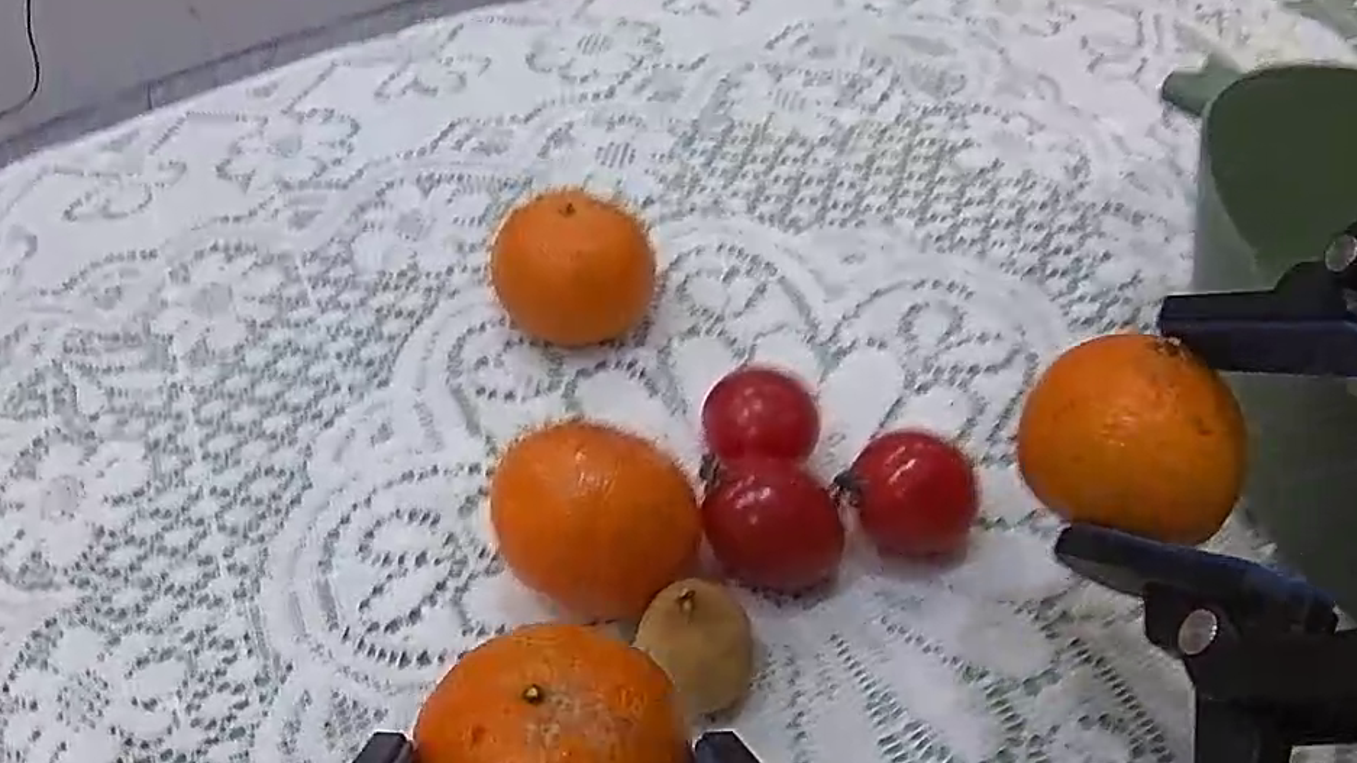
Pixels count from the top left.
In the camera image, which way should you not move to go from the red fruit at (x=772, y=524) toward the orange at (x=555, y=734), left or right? Right
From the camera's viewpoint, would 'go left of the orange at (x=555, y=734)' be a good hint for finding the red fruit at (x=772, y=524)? No
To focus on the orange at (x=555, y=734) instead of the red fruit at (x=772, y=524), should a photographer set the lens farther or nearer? Nearer
